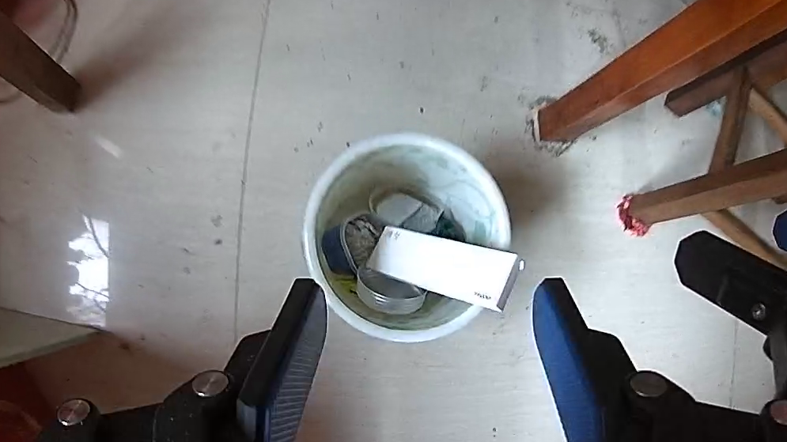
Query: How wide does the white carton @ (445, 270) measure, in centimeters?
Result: 4.6cm
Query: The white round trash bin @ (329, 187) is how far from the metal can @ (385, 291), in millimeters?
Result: 114mm
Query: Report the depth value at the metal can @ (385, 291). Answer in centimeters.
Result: 44.3cm
